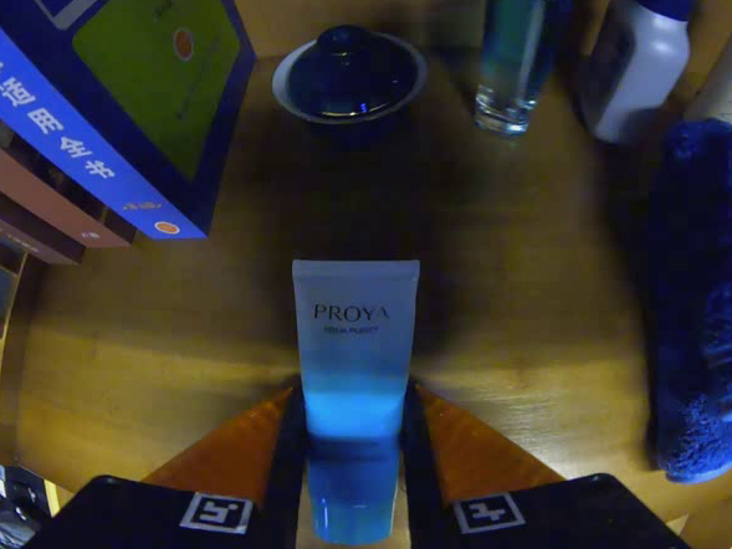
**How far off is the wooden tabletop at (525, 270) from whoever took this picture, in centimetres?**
18.2 centimetres

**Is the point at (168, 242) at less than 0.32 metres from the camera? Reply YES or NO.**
YES

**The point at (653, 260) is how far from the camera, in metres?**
0.159 metres

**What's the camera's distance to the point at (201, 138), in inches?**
7.5 inches

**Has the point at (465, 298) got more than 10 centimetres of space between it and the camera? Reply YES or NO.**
YES

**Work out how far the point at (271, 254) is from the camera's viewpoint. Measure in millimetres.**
199 millimetres

